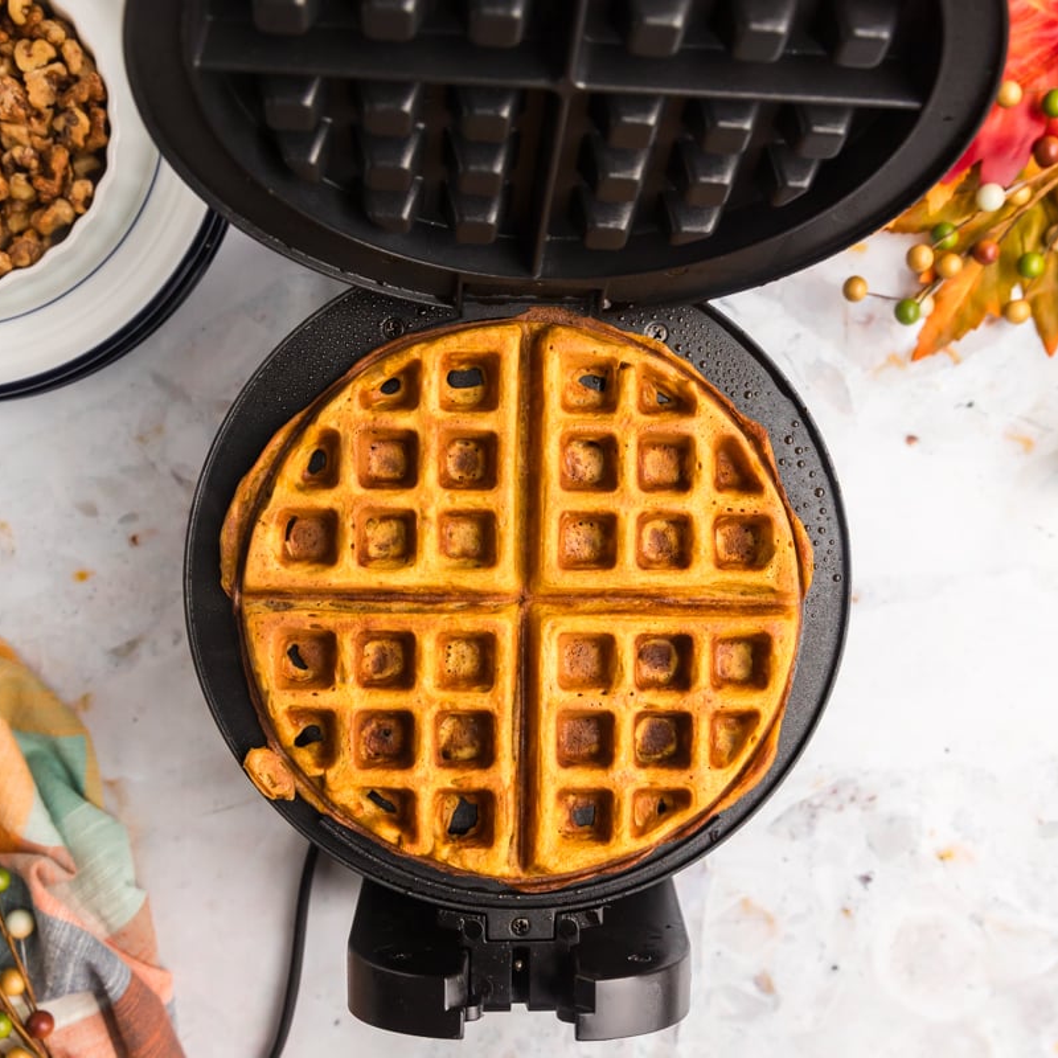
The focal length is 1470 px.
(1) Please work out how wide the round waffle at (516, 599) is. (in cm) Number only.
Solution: 18.0
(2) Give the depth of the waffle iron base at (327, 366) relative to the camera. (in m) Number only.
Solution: 0.470
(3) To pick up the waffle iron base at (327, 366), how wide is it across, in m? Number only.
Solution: 0.211
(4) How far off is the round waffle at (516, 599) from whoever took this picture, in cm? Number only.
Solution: 46.8
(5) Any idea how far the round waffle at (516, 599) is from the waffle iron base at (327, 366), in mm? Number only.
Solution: 96
